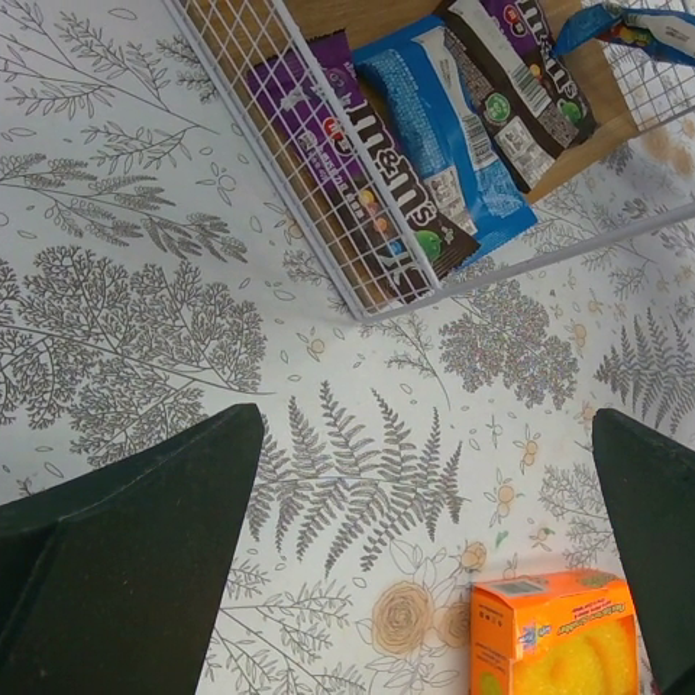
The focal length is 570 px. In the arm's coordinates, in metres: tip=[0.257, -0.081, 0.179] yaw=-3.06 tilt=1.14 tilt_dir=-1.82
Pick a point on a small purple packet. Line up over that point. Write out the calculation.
Small purple packet: pixel (291, 100)
Going straight down, the gripper lands at: (242, 429)
Error right in the image ≈ 0.003 m
Error up in the image ≈ 0.155 m
Image right, in the arm's axes = (cos(yaw), sin(yaw)) = (cos(-3.06), sin(-3.06)) = (-0.997, -0.082)
Image up, in the arm's axes = (-sin(yaw), cos(yaw)) = (0.082, -0.997)
Move = error right * image right + error up * image up = 0.003 * (-0.997, -0.082) + 0.155 * (0.082, -0.997) = (0.010, -0.155) m
New position = tip + move = (0.257, -0.081) + (0.010, -0.155) = (0.267, -0.236) m
Length of the move = sqrt(0.010^2 + (-0.155)^2) = 0.155 m
Already lined up (within 0.02 m)? 0.155 >= 0.02, so no
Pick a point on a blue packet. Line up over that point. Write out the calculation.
Blue packet: pixel (410, 65)
Going straight down, the gripper lands at: (242, 429)
Error right in the image ≈ 0.065 m
Error up in the image ≈ 0.195 m
Image right, in the arm's axes = (cos(yaw), sin(yaw)) = (cos(-3.06), sin(-3.06)) = (-0.997, -0.082)
Image up, in the arm's axes = (-sin(yaw), cos(yaw)) = (0.082, -0.997)
Move = error right * image right + error up * image up = 0.065 * (-0.997, -0.082) + 0.195 * (0.082, -0.997) = (-0.049, -0.200) m
New position = tip + move = (0.257, -0.081) + (-0.049, -0.200) = (0.208, -0.281) m
Length of the move = sqrt((-0.049)^2 + (-0.200)^2) = 0.206 m
Already lined up (within 0.02 m)? 0.206 >= 0.02, so no
